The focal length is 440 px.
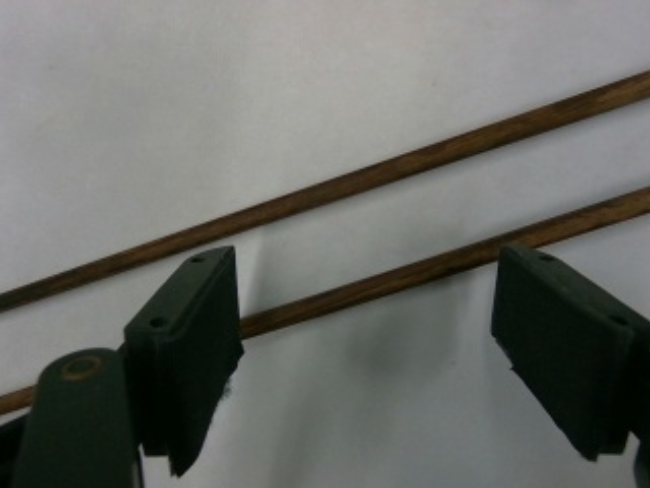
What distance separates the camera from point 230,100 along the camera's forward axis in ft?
0.385

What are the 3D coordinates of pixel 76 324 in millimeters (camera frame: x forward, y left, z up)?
(122, 68, -22)

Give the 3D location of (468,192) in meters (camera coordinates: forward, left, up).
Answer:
(0.116, -0.038, 0.014)

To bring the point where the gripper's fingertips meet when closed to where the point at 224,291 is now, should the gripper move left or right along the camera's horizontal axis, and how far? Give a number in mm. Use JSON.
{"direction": "left", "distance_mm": 31}

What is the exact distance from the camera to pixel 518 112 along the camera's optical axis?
11.4 centimetres

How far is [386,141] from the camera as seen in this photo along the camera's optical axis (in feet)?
0.380

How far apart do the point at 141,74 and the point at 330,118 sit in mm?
52

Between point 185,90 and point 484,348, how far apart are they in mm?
105

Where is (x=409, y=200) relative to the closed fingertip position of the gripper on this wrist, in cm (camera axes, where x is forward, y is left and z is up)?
(0.3, -1.1, 1.9)

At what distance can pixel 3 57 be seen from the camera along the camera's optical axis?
4.71 inches

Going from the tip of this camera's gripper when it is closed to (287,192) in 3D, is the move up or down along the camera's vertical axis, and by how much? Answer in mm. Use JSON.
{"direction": "up", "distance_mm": 21}

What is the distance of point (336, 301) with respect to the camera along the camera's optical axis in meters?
0.118

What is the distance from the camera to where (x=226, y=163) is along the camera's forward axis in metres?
0.118

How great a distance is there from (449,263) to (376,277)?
0.020 metres

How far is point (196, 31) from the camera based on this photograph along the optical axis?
0.383 ft

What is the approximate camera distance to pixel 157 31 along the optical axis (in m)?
0.117

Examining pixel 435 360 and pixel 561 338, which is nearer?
pixel 561 338

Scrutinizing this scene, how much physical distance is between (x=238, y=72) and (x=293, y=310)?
6.5 cm

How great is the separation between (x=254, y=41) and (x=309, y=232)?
5.2 cm

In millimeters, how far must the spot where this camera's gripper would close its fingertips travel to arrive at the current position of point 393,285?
8

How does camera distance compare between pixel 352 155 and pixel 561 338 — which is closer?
pixel 561 338

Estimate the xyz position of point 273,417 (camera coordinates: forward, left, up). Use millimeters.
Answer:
(120, 14, -47)

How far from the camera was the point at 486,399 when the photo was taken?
0.386 ft

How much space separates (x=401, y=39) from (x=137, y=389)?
0.101 m

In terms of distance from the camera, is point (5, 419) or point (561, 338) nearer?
point (561, 338)
